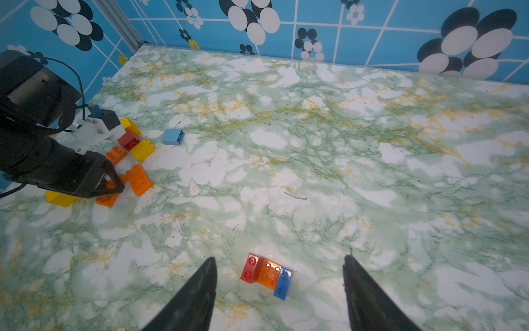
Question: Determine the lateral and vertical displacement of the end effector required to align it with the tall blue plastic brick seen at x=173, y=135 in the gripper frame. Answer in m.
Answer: left: 0.233, then down: 0.045

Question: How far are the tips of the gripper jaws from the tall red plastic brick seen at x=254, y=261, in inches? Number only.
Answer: 7.7

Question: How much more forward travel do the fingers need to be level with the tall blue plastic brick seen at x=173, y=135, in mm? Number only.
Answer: 329

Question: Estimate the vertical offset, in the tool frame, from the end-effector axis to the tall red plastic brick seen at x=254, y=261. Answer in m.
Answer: down: 0.152

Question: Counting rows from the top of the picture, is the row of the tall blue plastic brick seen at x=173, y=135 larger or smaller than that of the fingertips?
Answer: smaller

